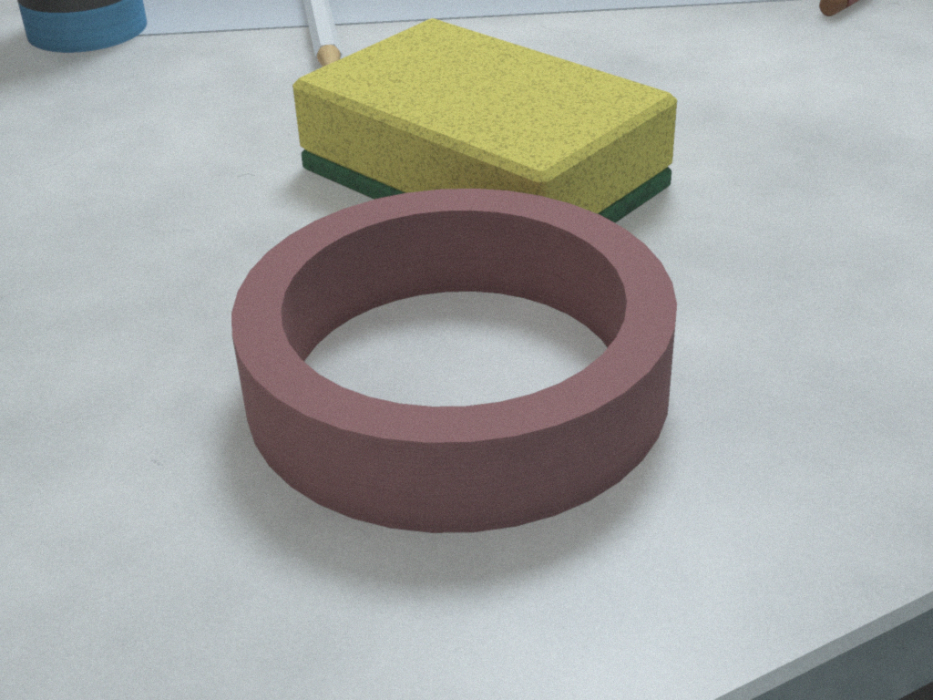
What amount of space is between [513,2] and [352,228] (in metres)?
0.21

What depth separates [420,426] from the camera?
0.24 meters

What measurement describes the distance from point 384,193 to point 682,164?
0.296ft

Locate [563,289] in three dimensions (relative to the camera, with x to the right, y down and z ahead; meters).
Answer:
(0.024, -0.015, 0.305)

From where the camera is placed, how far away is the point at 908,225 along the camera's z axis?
338 mm

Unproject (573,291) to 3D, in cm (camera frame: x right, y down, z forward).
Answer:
(2.6, -1.4, 30.3)

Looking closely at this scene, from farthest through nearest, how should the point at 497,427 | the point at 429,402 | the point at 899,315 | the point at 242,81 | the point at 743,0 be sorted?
1. the point at 743,0
2. the point at 242,81
3. the point at 899,315
4. the point at 429,402
5. the point at 497,427

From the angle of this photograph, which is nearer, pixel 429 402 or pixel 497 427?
pixel 497 427

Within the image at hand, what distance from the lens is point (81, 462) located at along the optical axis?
10.63 inches

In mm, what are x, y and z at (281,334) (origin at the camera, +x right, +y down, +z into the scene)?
(-40, -3, 264)

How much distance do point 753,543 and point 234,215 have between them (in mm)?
181

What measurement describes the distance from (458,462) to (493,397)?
47mm

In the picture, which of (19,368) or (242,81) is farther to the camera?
(242,81)

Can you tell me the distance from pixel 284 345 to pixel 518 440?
57mm

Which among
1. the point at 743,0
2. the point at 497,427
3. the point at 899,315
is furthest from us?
the point at 743,0

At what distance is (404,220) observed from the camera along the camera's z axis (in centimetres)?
30.3

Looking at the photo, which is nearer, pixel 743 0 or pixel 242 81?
pixel 242 81

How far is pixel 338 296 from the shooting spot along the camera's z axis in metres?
0.30

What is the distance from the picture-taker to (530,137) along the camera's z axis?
1.061ft

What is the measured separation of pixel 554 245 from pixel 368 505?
0.09 m

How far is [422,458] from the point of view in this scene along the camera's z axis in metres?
0.24

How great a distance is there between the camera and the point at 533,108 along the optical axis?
0.34m

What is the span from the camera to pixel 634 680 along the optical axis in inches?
8.60
